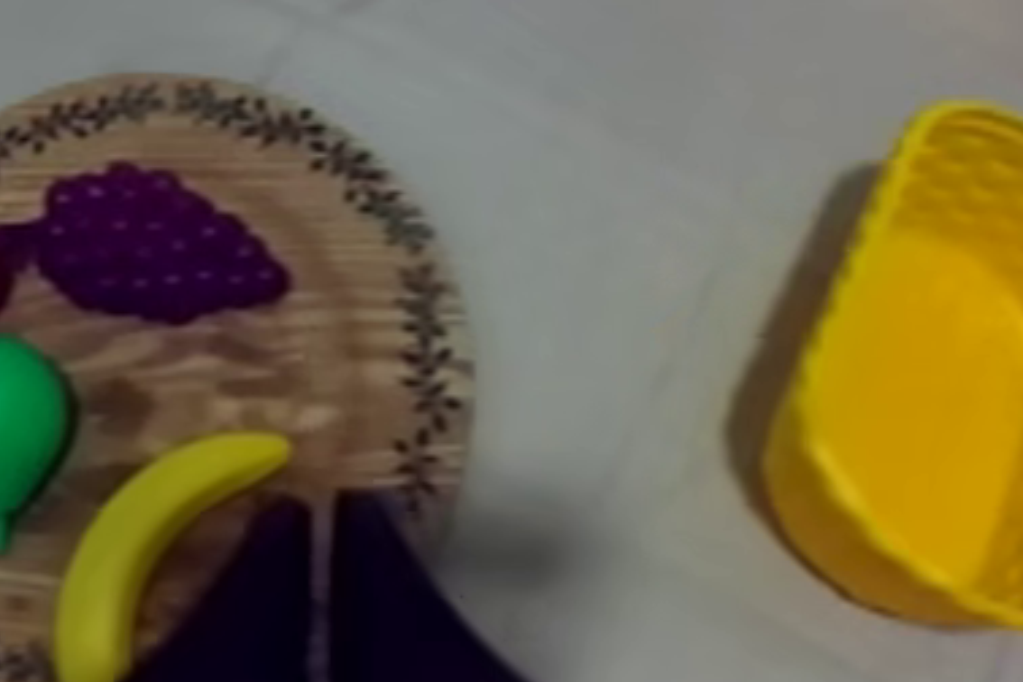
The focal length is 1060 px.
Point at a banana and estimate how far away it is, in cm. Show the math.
Position in the image: (115, 556)
Endpoints: (54, 668), (233, 433)
Span in the image = √((233 - 54)² + (668 - 433)²) = 295 px
Real span ≈ 12.0 cm
Depth = focal length · real span / span in the image = 1060 · 12.0 / 295 = 43.1 cm
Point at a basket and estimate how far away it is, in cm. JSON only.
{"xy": [978, 401], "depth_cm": 46.0}
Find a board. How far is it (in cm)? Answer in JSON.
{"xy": [382, 401], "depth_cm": 45.1}
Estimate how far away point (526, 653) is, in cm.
42.6
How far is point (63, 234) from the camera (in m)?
0.43
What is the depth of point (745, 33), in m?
0.53
